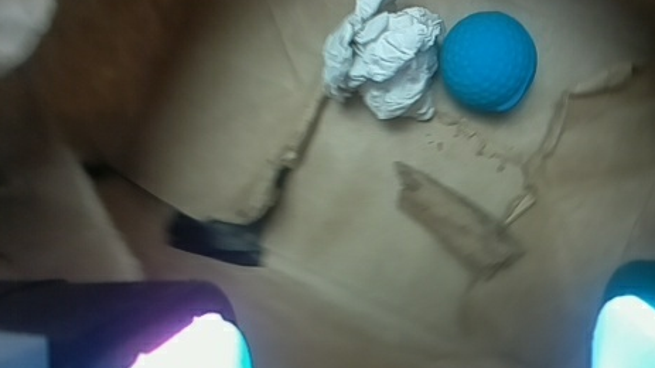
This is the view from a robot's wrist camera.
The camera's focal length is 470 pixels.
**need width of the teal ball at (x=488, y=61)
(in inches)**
1.5in

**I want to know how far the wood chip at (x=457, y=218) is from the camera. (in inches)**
7.9in

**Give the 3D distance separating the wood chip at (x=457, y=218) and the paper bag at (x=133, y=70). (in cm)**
17.6cm

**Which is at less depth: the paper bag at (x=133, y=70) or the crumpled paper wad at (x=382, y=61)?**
The crumpled paper wad

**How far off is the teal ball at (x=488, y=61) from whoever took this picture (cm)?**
18.0cm

